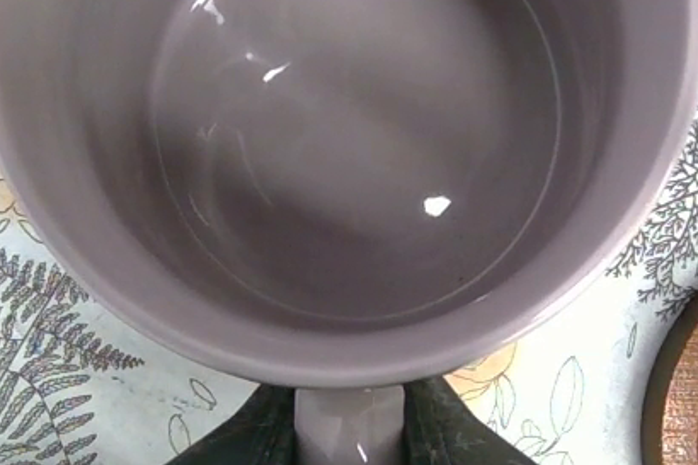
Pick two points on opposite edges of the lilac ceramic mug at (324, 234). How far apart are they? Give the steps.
True size ≈ 7.2 cm
Edge pixels: (41, 234), (632, 234)
Size in pixels = 632 - 41 = 591 px
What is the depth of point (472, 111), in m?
0.132
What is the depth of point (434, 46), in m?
0.131
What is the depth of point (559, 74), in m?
0.123
